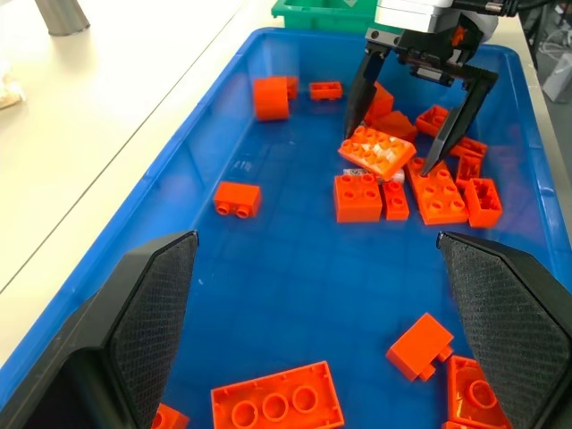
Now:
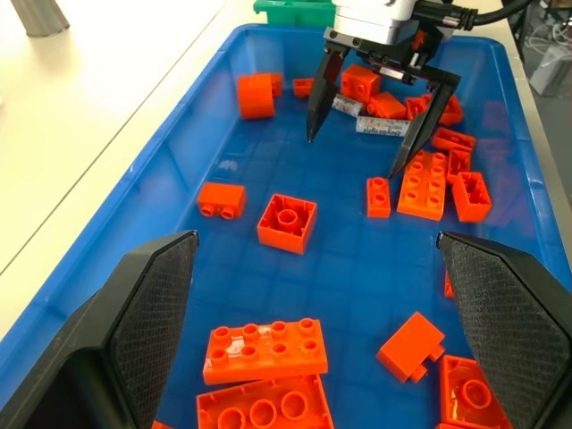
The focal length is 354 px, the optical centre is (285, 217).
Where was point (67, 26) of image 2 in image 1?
[87, 25]
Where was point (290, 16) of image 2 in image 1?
[306, 21]
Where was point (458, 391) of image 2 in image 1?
[464, 390]
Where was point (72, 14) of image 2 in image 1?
[92, 14]
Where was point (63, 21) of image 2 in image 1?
[83, 20]
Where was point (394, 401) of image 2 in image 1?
[402, 399]
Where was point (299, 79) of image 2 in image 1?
[315, 82]
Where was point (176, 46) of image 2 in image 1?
[193, 48]
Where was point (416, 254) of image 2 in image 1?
[427, 257]
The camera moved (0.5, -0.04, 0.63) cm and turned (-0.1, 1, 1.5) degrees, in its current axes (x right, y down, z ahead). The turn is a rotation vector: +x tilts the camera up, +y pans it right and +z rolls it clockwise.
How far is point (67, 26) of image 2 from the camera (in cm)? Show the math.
Match in image 1: (87, 25)
Lens distortion: small
Without the rotation = (87, 25) rotated by (0.1, -1, -1.5) degrees = (74, 28)
Parallax in x = 74 - 67 = 7 px, too small to triangulate
Estimated depth: about 49.0 cm
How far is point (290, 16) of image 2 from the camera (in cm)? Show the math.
Match in image 1: (306, 21)
Lens distortion: small
Without the rotation = (306, 21) rotated by (0.1, -1, -1.5) degrees = (295, 20)
Parallax in x = 295 - 290 = 5 px, too small to triangulate
Estimated depth: about 32.1 cm
